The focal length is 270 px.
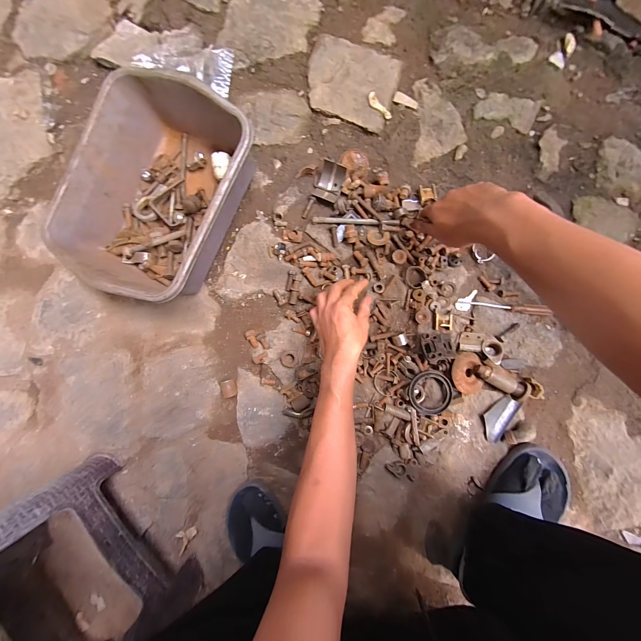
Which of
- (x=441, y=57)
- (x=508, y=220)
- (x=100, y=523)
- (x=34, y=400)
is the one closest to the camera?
(x=508, y=220)

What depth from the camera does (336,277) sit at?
1.655 feet

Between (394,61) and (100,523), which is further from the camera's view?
(394,61)

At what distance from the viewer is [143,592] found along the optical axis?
41.2 cm

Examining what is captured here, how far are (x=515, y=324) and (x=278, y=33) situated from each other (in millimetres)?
692

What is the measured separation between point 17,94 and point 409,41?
0.801 metres

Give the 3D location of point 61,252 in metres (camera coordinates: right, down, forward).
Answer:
(-0.417, -0.110, 0.440)

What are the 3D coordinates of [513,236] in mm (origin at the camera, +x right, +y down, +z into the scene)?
(172, -75, 244)

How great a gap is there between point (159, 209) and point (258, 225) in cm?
18.8

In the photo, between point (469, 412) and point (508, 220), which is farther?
point (469, 412)

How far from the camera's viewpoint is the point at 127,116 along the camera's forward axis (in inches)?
18.49

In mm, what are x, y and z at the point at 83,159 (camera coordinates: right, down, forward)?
(-381, -259, 439)

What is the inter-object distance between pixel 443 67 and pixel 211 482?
87.4 centimetres

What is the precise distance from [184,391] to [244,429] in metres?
0.134

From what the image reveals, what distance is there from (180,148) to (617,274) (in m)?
0.654

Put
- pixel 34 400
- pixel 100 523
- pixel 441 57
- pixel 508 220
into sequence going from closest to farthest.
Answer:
1. pixel 508 220
2. pixel 100 523
3. pixel 441 57
4. pixel 34 400

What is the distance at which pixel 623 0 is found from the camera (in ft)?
1.519

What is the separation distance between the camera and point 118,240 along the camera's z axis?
51.6 cm

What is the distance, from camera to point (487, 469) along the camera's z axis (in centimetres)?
47.6

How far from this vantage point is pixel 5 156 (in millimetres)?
564

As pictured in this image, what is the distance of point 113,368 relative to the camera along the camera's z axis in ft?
1.745

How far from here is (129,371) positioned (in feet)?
1.757

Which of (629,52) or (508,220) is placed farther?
(629,52)
